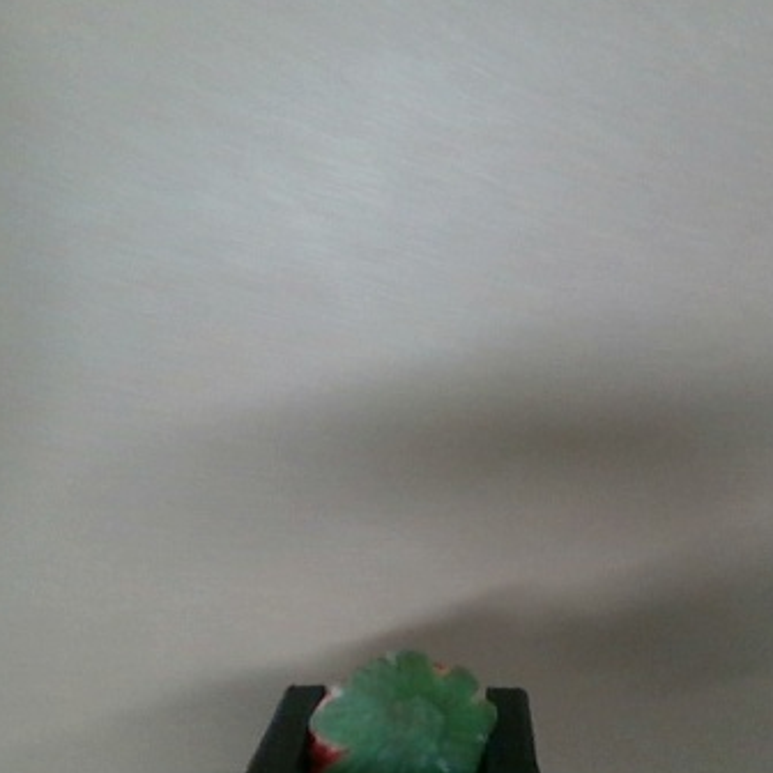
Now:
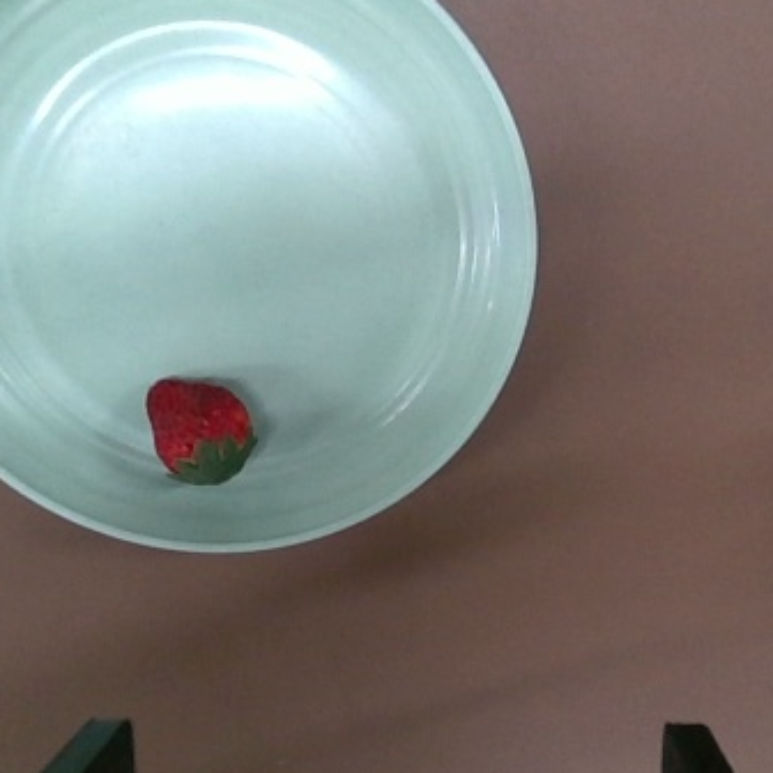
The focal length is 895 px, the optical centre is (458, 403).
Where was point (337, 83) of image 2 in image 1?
out of view
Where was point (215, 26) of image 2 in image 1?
out of view
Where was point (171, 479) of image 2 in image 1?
out of view
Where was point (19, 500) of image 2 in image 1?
out of view
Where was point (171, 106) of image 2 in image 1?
out of view
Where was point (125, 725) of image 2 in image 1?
on the gripper
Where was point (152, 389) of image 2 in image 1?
out of view
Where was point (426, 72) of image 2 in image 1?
out of view
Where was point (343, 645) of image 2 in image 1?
out of view
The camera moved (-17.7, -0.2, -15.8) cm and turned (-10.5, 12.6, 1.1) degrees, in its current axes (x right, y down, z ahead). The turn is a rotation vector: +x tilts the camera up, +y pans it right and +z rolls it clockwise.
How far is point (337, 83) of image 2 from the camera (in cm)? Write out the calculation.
Same point in image 1: out of view, so can't triangulate
Estimated depth ≈ 28.0 cm
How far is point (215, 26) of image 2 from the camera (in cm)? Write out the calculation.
Same point in image 1: out of view, so can't triangulate
Estimated depth ≈ 26.8 cm
